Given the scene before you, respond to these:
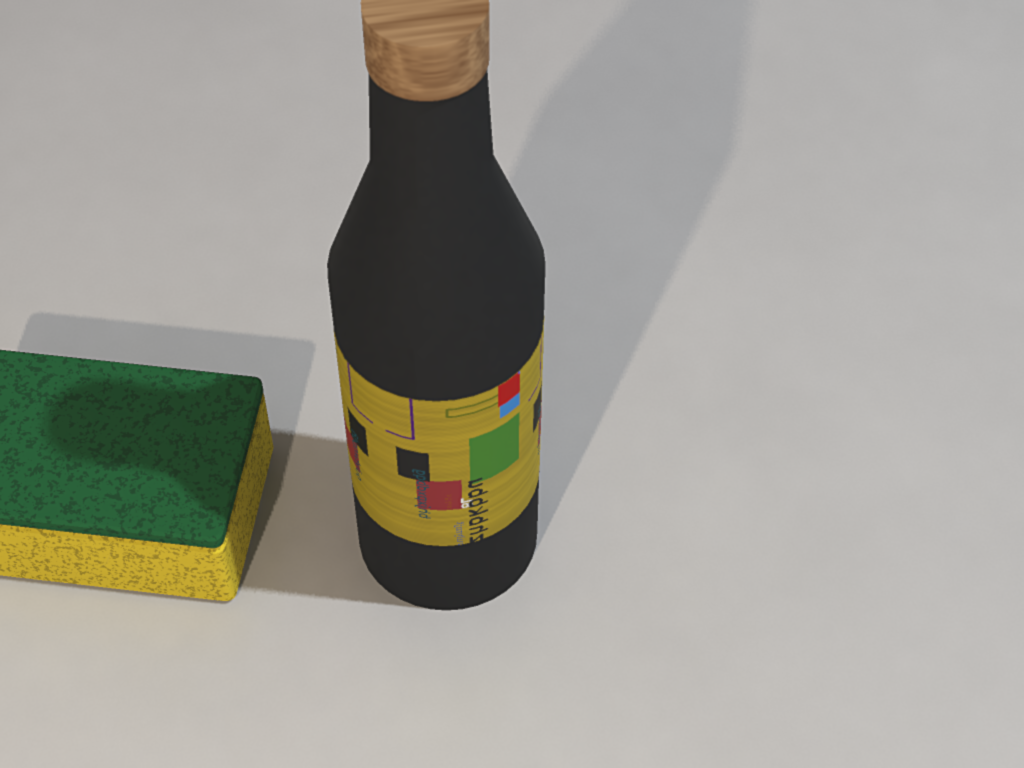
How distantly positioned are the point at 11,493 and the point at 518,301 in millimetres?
189

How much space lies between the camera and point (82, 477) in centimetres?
56.7

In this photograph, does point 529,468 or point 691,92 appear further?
point 691,92

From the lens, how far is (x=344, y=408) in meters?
0.530

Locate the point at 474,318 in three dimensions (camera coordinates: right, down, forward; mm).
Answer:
(-10, -17, 471)

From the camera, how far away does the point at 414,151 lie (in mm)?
436

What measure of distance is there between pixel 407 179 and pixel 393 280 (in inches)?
1.26

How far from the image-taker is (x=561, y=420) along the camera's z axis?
0.631 m

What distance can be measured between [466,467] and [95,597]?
147 millimetres

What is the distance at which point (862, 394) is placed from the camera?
638 millimetres

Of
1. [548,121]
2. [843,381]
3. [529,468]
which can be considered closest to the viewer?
[529,468]

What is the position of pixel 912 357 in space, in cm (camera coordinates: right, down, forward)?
(14.5, -1.0, 64.8)

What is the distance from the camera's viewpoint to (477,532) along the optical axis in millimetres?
550

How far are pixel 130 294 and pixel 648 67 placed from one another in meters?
0.232

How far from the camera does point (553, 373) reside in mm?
643

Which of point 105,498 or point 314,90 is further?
point 314,90

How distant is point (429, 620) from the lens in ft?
1.910

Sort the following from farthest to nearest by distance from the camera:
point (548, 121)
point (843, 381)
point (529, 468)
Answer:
1. point (548, 121)
2. point (843, 381)
3. point (529, 468)

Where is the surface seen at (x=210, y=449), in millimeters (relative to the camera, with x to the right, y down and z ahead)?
(-97, 21, 574)

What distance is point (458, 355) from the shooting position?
1.566 ft

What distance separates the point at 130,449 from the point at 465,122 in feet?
0.650

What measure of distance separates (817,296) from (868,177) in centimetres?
6.6

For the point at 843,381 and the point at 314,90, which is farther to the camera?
the point at 314,90
